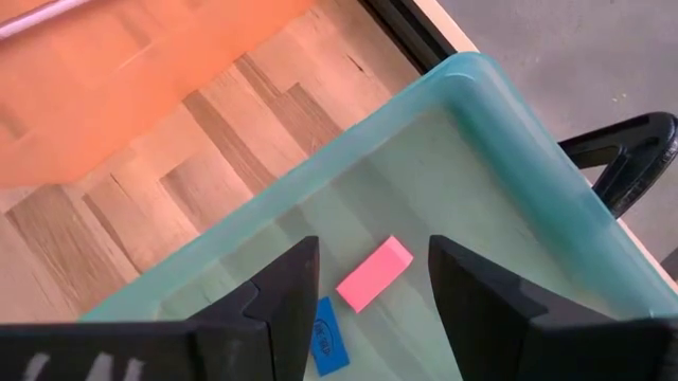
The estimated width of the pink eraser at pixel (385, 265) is 0.022m.
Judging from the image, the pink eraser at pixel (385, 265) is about 0.051m long.
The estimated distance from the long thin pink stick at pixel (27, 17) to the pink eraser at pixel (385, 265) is 0.291m.
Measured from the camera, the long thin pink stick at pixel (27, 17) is 0.229m away.
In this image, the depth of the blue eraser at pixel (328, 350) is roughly 0.209m.
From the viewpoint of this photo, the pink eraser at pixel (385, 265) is 0.221m away.
